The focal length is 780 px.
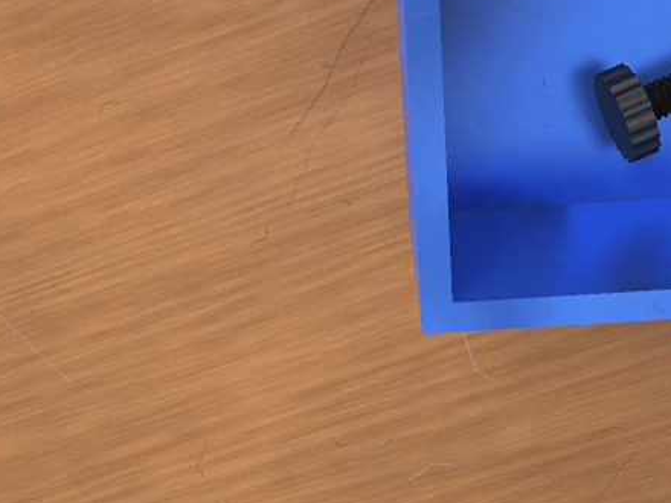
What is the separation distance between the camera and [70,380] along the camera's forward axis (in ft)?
0.635

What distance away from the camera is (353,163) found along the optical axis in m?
0.174

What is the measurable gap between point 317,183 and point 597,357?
0.078 meters

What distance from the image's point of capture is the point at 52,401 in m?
0.195

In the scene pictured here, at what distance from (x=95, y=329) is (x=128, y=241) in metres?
0.024

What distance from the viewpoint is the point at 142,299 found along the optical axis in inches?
7.34

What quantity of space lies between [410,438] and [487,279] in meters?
0.078

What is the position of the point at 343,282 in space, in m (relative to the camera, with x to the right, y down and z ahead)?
(0.002, 0.007, 0.182)

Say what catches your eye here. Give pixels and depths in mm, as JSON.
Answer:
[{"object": "bin", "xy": [545, 139], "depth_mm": 167}]

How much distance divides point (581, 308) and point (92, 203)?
0.372 feet

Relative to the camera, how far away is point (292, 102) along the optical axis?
171 mm

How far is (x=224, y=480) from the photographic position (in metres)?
0.199

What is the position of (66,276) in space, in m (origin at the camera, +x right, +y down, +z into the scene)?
(-0.063, 0.006, 0.186)

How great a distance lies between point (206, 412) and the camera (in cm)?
19.4

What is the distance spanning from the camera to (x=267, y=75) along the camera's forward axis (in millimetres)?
170
